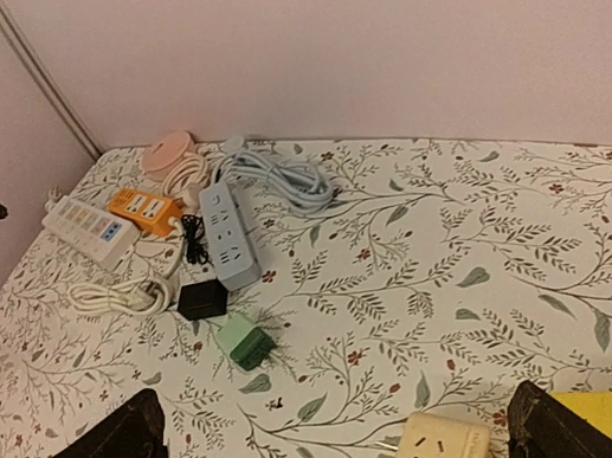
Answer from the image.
TCP aim correction toward the plug located at [440, 457] (metres; positive means right and down) = [0.068, 0.144]
hand lateral shift for the black adapter located at [201, 300] (metres; positive means right) = -0.137
